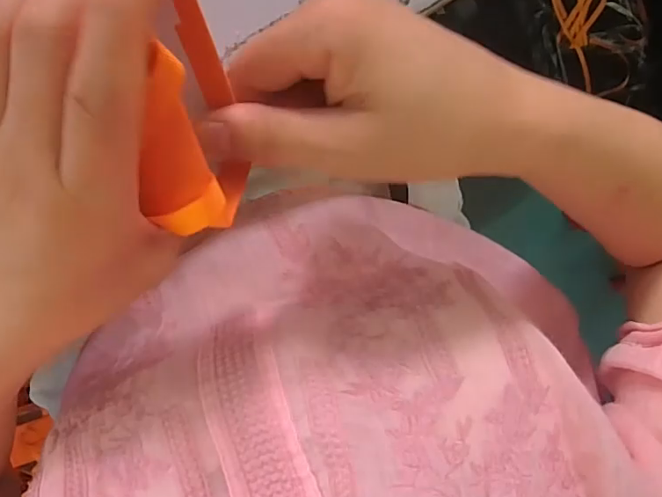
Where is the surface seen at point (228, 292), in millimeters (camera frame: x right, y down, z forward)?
(-56, 24, 296)

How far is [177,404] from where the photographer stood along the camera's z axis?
22.4 cm

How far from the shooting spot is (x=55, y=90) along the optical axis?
12.1 centimetres

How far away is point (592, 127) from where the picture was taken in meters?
0.205

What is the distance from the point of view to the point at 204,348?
25.6cm

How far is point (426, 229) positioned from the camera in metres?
0.329

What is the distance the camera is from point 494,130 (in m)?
0.182

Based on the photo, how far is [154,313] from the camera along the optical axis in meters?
0.299

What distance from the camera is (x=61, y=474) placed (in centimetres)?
21.4

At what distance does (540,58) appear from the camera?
61.2cm
